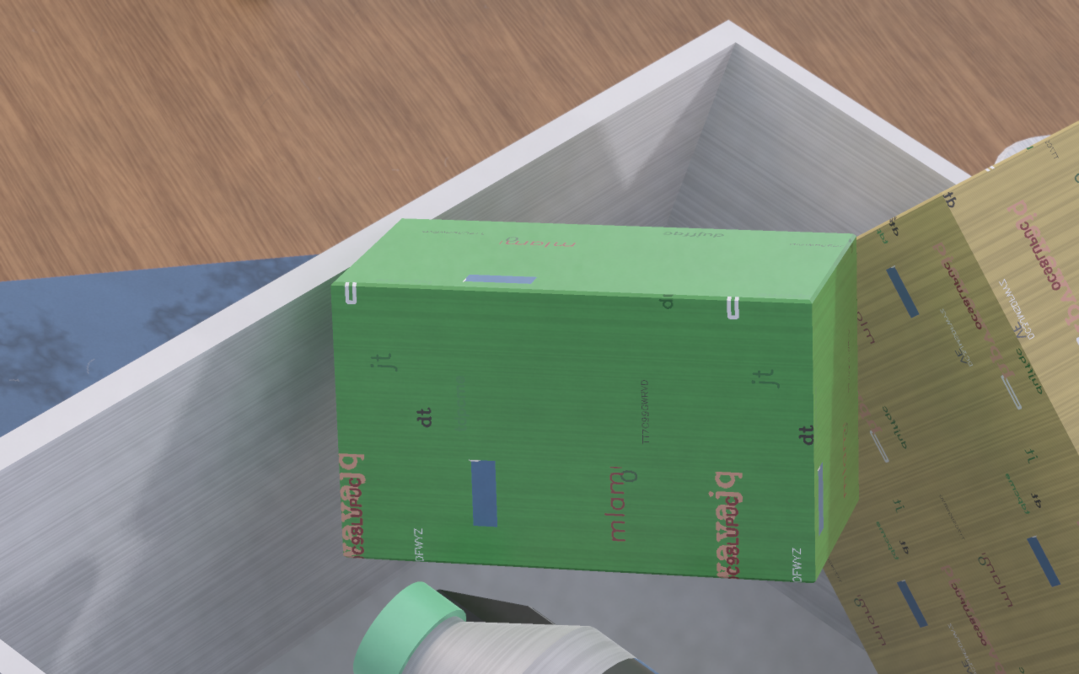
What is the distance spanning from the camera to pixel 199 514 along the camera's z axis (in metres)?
1.12

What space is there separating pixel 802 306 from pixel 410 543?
0.414 ft

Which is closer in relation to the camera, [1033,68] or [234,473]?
[234,473]

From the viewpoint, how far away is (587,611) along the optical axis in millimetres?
1291

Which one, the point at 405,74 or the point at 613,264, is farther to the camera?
the point at 405,74

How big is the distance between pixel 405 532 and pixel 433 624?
42 mm

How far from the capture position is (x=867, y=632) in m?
1.22

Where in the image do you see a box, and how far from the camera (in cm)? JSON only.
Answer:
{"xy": [598, 398], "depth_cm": 106.3}

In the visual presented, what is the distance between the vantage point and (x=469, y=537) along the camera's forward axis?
108.3 cm

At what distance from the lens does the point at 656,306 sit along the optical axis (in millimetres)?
1052

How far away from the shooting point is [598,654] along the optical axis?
1.04 metres

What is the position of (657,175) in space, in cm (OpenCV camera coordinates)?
(3.6, -5.0, 126.6)

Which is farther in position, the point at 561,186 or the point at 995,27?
the point at 995,27

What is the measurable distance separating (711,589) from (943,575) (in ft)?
0.55

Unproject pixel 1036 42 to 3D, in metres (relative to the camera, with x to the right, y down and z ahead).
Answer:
(0.360, -0.213, 2.990)

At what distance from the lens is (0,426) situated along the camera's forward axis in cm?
128.5

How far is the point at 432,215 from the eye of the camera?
1140mm

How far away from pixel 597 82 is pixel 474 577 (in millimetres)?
1514
